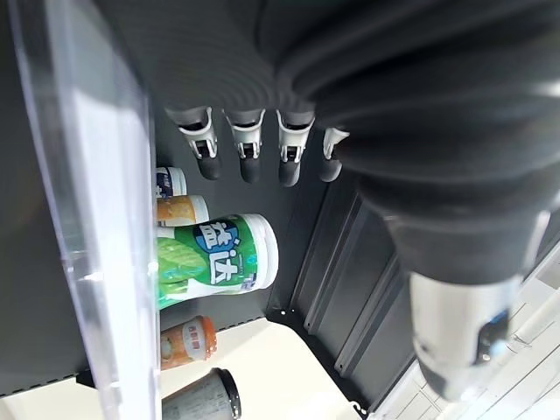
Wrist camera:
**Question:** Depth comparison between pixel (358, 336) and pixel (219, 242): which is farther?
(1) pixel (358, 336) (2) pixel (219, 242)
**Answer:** (1)

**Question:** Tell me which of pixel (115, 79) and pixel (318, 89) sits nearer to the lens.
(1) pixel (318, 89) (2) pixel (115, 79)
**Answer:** (1)

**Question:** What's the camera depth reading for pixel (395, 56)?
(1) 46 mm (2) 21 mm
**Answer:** (1)

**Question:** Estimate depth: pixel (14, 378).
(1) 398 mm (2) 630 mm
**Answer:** (1)

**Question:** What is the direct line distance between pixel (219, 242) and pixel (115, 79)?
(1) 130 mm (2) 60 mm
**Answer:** (1)

